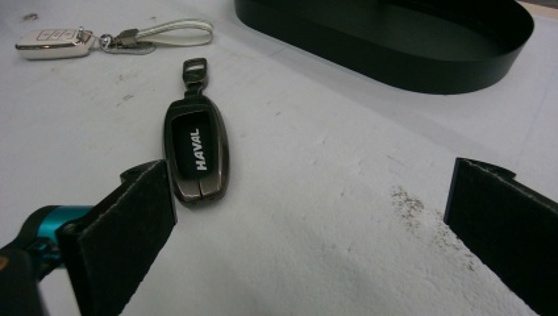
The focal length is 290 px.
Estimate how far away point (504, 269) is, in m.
0.07
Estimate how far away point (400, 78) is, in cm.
22.0
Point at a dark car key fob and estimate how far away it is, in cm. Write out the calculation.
Pixel: (196, 142)
Endpoints: (164, 138), (223, 125)
Apparent size = √((223 − 164)² + (138 − 125)²) = 60 px
Physical size ≈ 3.8 cm
Distance from the camera = focal length × physical size ÷ apparent size = 290 × 3.8 ÷ 60 = 18.4 cm
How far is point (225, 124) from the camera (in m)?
0.21
